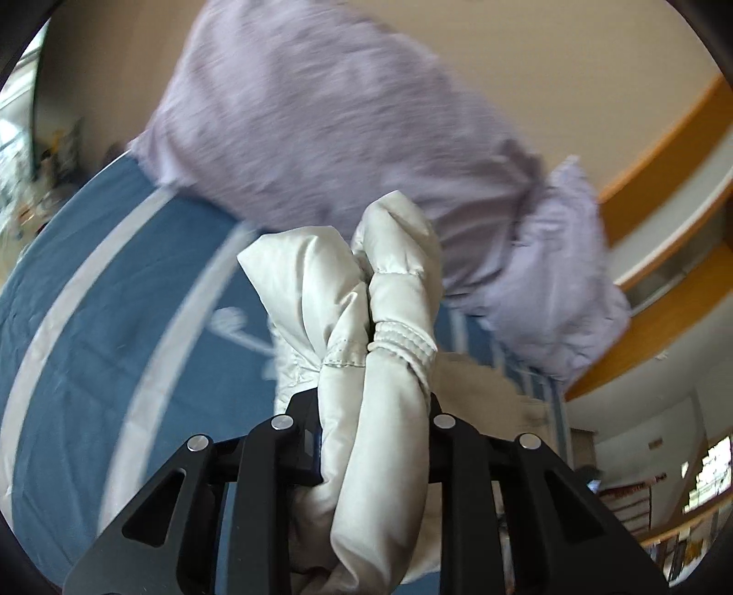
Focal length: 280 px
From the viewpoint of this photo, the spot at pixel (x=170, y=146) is 23.8 cm away.
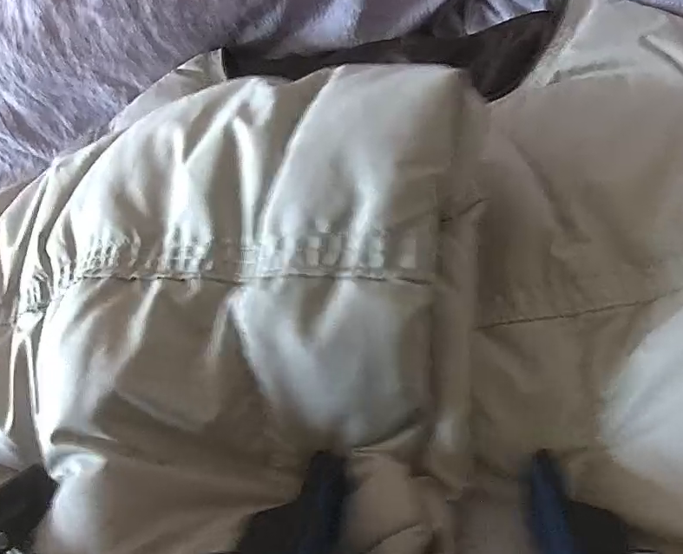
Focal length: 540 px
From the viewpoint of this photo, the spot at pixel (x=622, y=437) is 10.2 cm away.
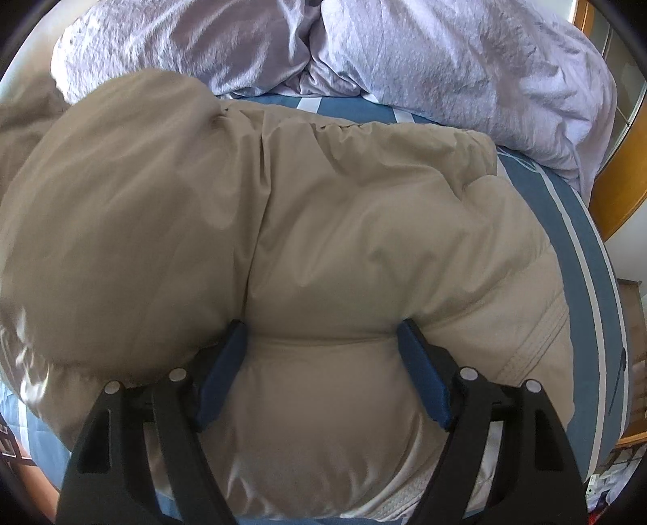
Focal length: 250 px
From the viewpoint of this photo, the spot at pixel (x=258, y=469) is 7.5 cm away.
